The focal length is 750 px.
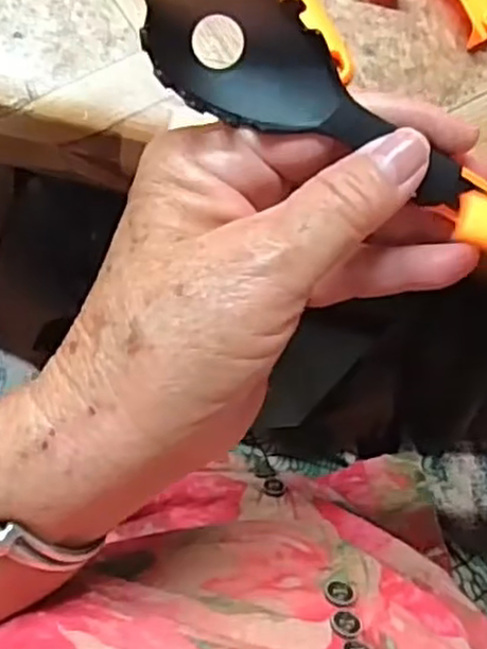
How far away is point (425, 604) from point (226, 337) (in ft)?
0.60

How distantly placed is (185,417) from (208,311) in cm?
2.8

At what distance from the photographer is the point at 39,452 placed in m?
0.19

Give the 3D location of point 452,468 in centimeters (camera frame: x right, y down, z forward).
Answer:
(11.6, 7.9, 41.9)

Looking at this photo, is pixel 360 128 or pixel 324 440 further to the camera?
pixel 324 440

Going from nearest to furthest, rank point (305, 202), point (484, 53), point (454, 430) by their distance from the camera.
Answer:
point (305, 202) → point (484, 53) → point (454, 430)

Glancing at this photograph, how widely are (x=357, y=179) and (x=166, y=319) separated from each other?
0.06 metres

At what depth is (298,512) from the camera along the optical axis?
36.8 centimetres

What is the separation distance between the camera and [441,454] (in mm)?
424

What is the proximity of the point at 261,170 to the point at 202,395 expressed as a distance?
0.06 meters

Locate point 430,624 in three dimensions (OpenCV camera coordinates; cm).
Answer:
(7.5, 11.9, 30.5)

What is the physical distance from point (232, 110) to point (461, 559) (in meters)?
0.29

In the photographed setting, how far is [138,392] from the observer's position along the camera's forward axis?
0.19m

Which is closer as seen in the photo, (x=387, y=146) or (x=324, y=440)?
(x=387, y=146)

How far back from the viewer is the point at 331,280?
234mm

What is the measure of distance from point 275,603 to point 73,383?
0.446 feet

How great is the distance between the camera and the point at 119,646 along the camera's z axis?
226 mm

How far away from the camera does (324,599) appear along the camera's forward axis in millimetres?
288

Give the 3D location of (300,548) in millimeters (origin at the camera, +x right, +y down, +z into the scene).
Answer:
(23, 88, 300)

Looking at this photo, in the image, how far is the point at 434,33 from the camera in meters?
0.27

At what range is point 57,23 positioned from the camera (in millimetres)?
254

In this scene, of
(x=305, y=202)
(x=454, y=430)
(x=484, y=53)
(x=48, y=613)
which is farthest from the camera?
(x=454, y=430)

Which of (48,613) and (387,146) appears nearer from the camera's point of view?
(387,146)
